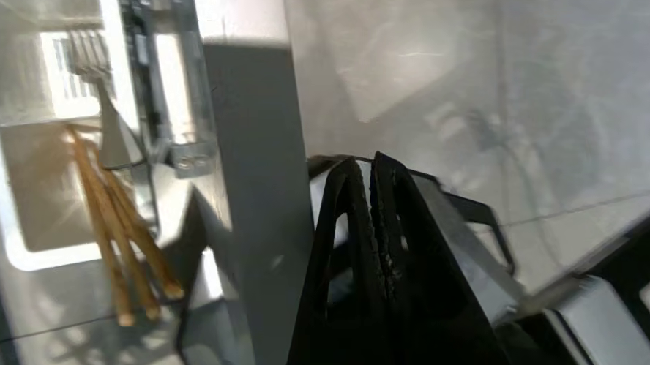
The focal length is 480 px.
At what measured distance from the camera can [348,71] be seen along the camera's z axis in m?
0.92

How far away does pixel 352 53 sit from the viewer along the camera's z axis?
91.9cm

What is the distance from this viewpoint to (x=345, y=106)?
933 mm

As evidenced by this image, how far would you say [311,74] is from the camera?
917mm

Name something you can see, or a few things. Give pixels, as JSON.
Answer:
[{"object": "caddy", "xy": [36, 111]}]

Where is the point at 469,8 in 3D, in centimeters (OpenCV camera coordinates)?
(29.1, -35.0, 95.8)

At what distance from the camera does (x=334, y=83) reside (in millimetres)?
921

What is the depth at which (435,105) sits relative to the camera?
0.98 metres

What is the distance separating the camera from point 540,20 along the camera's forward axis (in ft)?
3.31

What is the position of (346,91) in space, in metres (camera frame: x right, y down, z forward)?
(0.042, -0.176, 0.929)

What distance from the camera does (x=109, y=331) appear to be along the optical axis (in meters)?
0.83
